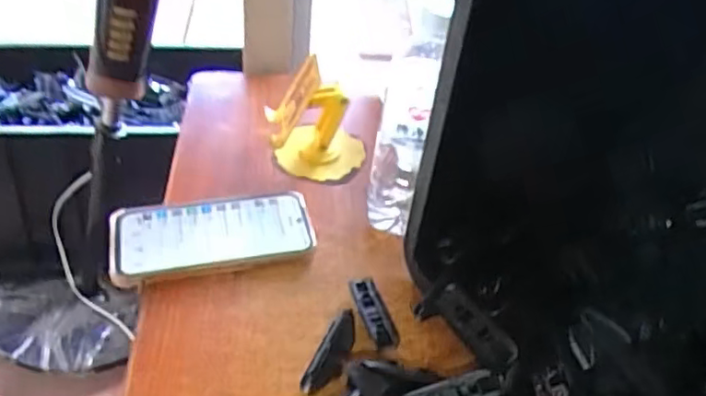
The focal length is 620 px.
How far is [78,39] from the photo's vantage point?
1.170m

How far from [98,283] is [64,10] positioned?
0.500 meters

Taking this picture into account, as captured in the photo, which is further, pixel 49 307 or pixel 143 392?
pixel 49 307

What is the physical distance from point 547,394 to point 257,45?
0.555 metres

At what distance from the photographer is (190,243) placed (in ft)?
1.750

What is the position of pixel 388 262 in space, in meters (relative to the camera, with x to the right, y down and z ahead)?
(0.032, 0.057, 0.558)

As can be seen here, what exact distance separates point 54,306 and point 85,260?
94mm

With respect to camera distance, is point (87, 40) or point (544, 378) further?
point (87, 40)

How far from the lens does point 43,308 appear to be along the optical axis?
3.634 feet

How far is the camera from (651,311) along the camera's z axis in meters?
0.471

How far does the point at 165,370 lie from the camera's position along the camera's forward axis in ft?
1.472

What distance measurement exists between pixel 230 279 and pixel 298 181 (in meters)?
0.138

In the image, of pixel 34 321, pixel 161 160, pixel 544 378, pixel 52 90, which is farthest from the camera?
pixel 52 90

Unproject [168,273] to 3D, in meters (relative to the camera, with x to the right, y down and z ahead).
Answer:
(-0.150, 0.061, 0.506)

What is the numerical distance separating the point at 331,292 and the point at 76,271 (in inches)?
32.09

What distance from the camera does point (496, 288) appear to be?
0.471m

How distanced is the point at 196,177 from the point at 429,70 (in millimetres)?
275

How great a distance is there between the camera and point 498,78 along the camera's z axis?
0.542 meters

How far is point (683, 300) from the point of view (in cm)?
46.9

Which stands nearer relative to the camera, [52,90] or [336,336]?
[336,336]

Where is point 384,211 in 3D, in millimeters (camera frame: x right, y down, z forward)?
(29, 12, 572)

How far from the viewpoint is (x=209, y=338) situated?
1.551 ft

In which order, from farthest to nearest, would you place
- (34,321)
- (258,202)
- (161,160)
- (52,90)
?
(52,90) → (34,321) → (161,160) → (258,202)
